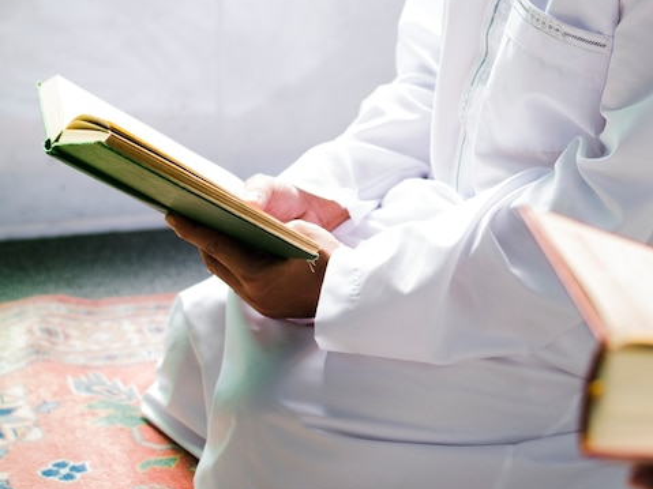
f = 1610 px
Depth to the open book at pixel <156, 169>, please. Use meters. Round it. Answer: 1.2 m
